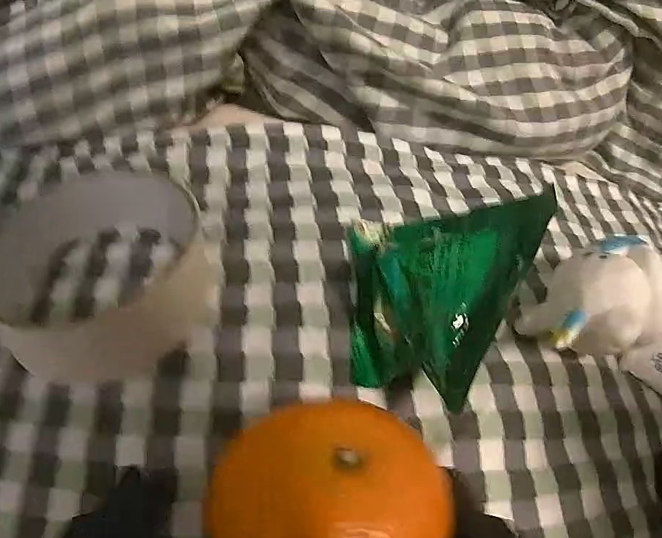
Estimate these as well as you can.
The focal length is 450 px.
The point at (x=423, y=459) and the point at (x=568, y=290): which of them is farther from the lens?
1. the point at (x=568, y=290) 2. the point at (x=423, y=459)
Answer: 1
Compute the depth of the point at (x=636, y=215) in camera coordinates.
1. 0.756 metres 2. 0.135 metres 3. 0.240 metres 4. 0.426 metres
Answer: 3
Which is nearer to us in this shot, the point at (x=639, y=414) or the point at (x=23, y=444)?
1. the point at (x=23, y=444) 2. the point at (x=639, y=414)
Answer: 1
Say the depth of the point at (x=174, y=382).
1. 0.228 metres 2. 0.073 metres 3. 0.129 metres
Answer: 3
